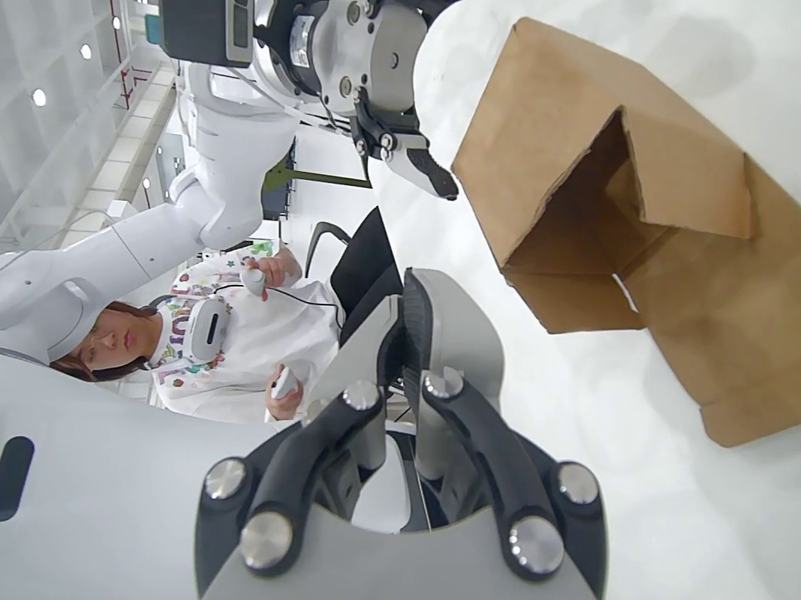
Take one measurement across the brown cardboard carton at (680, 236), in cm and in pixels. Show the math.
True span ≈ 9.5 cm
Opposite edges: (601, 329), (749, 157)
Span in the image = √((749 − 601)² + (329 − 157)²) = 227 px
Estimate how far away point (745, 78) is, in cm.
13.9
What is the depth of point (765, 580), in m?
0.13
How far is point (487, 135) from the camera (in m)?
0.18
